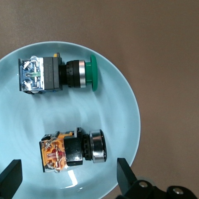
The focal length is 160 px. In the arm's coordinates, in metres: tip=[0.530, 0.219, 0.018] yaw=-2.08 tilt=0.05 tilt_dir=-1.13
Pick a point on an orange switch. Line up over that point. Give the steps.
Orange switch: pixel (71, 150)
Going straight down, the gripper lands at: (70, 162)
Gap right in the picture ~ 0.002 m
Gap up in the picture ~ 0.014 m
Picture right, in the arm's axes = (cos(yaw), sin(yaw)) = (cos(-2.08), sin(-2.08)) = (-0.487, -0.873)
Picture up, in the arm's axes = (-sin(yaw), cos(yaw)) = (0.873, -0.487)
Move = gap right * picture right + gap up * picture up = 0.002 * (-0.487, -0.873) + 0.014 * (0.873, -0.487) = (0.011, -0.009) m
Goal = tip + move = (0.530, 0.219) + (0.011, -0.009) = (0.541, 0.210) m
Length of the move = sqrt(0.011**2 + (-0.009)**2) = 0.014 m
Already lined up (within 0.02 m)? 0.014 < 0.02, so yes
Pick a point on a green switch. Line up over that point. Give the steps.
Green switch: pixel (56, 74)
Going straight down, the gripper lands at: (70, 162)
Gap right in the picture ~ -0.010 m
Gap up in the picture ~ 0.088 m
Picture right, in the arm's axes = (cos(yaw), sin(yaw)) = (cos(-2.08), sin(-2.08)) = (-0.487, -0.873)
Picture up, in the arm's axes = (-sin(yaw), cos(yaw)) = (0.873, -0.487)
Move = gap right * picture right + gap up * picture up = -0.010 * (-0.487, -0.873) + 0.088 * (0.873, -0.487) = (0.082, -0.034) m
Goal = tip + move = (0.530, 0.219) + (0.082, -0.034) = (0.612, 0.185) m
Length of the move = sqrt(0.082**2 + (-0.034)**2) = 0.089 m
Already lined up (within 0.02 m)? 0.089 >= 0.02, so no
